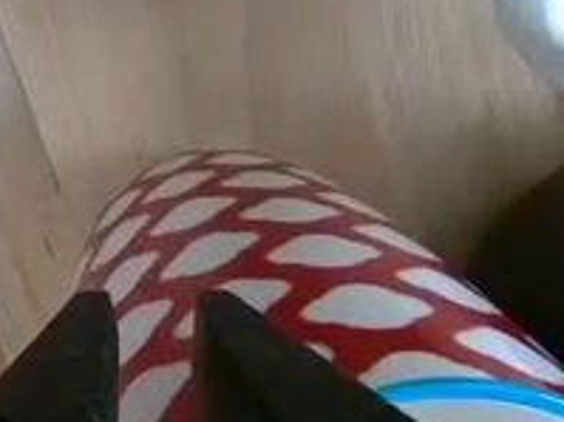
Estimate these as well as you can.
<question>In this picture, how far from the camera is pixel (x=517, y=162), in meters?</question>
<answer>Around 0.231 m</answer>
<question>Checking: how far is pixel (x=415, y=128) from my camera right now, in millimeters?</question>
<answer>Around 220 mm</answer>
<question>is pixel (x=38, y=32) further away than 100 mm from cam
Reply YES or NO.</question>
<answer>YES</answer>
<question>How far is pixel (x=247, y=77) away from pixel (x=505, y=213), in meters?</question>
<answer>Around 0.068 m</answer>
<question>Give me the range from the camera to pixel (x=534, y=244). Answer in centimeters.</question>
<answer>Around 20.4 cm</answer>
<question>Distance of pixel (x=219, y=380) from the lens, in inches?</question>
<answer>Around 3.6 in</answer>
